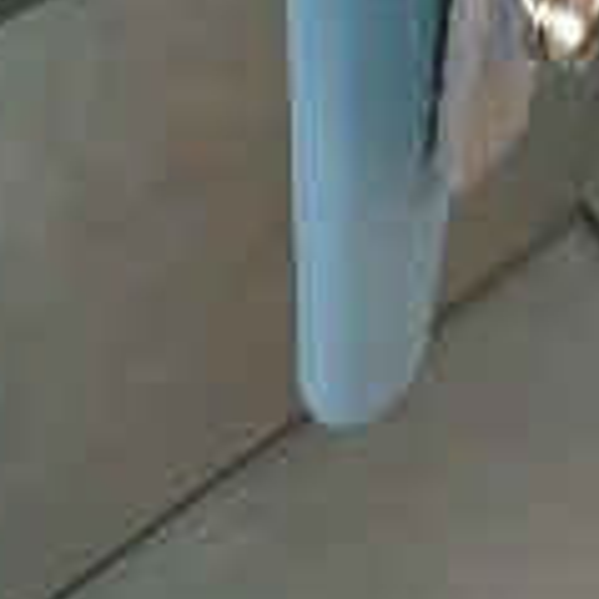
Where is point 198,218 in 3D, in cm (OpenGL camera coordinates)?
(-5.3, 3.2, -42.0)

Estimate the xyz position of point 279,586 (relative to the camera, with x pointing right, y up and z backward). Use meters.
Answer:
(-0.010, -0.112, -0.421)

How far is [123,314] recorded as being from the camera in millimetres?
412

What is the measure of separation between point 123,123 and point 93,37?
0.04 meters

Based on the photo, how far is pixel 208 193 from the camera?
0.42 meters

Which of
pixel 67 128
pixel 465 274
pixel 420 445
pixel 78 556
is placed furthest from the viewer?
pixel 465 274

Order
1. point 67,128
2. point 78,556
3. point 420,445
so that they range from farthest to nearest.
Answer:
1. point 420,445
2. point 78,556
3. point 67,128

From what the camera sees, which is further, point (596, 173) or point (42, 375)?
point (596, 173)

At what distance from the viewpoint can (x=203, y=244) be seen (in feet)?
1.39

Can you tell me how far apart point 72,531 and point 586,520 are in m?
0.27

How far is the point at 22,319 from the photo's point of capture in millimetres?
396

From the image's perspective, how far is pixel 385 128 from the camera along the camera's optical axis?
130mm

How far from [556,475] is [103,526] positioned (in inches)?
9.66

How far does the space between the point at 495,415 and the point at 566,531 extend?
0.06m

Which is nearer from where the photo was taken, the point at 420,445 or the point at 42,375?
the point at 42,375

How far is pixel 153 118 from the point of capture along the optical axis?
0.41 metres

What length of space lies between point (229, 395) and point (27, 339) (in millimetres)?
106

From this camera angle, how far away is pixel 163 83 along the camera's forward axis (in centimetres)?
40.5

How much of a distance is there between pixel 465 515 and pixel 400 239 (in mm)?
302

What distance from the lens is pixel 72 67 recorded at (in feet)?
1.28

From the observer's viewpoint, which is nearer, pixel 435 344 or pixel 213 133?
pixel 213 133

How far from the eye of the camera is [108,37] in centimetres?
39.4

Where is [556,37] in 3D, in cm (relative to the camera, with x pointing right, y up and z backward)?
(3.6, 2.7, -10.6)
